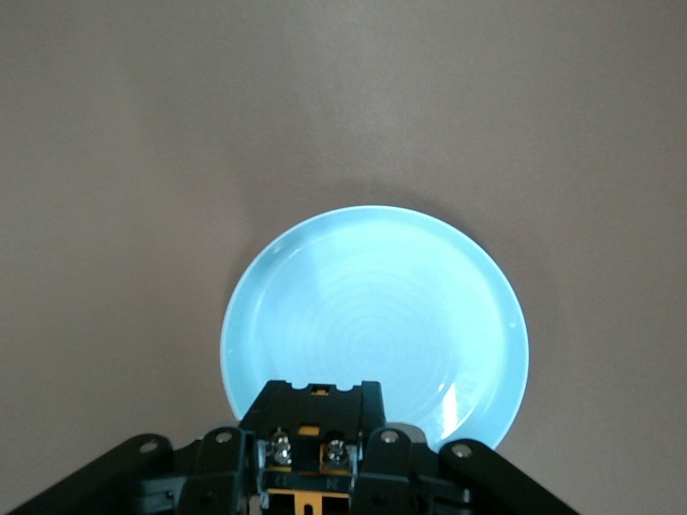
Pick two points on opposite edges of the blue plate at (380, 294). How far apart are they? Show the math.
Physical span ≈ 18.0 cm
Edges: (230, 298), (527, 347)
Span in pixels = sqrt((527 - 230)^2 + (347 - 298)^2) = 301 px
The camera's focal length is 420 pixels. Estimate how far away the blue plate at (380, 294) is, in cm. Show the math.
Depth = focal length * physical span / span in pixels = 420 * 18.0 / 301 = 25.1 cm
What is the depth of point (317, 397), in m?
0.139
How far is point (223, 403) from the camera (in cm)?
28.0
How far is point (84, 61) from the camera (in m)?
0.257
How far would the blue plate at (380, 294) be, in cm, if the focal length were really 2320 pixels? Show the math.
Depth = focal length * physical span / span in pixels = 2320 * 18.0 / 301 = 138.7 cm
